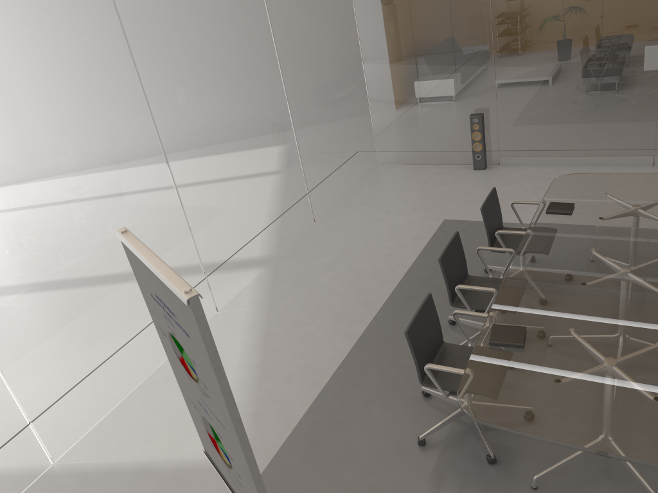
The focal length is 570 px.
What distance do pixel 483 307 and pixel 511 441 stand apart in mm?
911

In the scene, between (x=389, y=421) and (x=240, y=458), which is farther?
(x=389, y=421)

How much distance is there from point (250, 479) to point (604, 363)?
77.3 inches

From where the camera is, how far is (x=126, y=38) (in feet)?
14.0

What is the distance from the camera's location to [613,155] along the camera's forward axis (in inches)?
258

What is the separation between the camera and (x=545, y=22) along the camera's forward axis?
623 centimetres

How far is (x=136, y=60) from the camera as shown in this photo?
436 cm

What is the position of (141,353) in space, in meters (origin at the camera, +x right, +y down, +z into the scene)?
(-1.52, 0.87, 4.62)

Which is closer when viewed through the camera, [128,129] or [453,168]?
[128,129]

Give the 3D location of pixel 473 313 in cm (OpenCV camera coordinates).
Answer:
(90, 42, 356)

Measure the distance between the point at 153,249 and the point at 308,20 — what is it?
328 cm

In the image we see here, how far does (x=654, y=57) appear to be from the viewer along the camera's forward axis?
19.4 ft

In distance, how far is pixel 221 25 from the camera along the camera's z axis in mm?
5145

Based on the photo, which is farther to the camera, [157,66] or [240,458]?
[157,66]

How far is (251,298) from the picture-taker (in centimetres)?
550

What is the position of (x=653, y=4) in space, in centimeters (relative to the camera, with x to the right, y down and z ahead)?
(325, -242, 569)

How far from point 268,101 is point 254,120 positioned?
0.32 meters

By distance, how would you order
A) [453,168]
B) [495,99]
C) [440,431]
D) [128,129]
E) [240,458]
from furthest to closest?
[453,168] > [495,99] > [128,129] > [440,431] > [240,458]

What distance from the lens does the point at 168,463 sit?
3813mm

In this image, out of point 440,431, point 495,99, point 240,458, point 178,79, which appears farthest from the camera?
point 495,99

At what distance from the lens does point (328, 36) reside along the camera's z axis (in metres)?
6.72

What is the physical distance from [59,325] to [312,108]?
148 inches

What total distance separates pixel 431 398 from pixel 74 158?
9.74 feet
